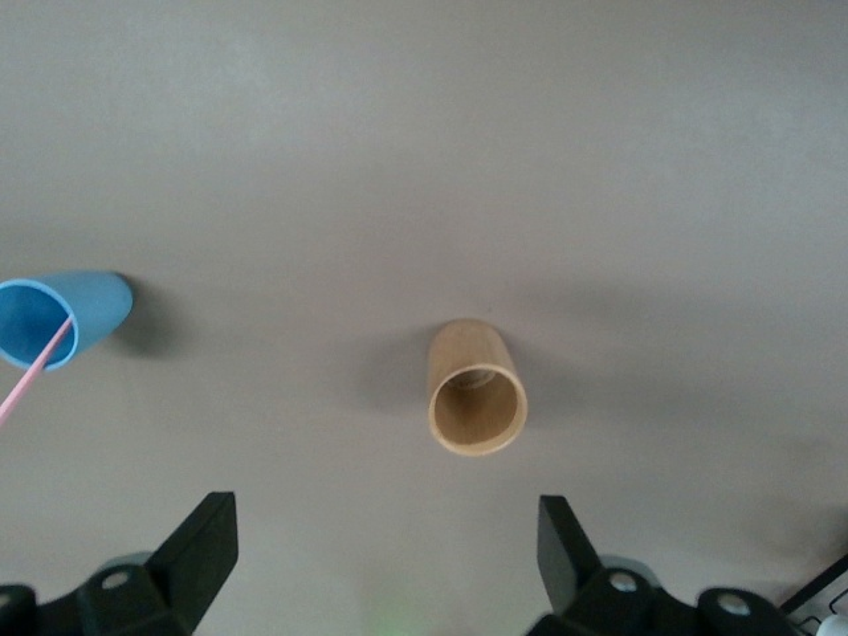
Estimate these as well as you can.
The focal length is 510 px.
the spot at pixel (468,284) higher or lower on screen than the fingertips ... higher
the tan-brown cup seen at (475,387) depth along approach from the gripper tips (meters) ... 0.37
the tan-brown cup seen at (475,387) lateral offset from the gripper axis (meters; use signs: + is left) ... -0.06
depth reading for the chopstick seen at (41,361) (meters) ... 0.43
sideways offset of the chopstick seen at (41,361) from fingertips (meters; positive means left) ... 0.31
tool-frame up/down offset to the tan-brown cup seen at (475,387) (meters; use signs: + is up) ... -0.05
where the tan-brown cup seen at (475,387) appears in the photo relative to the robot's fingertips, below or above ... above
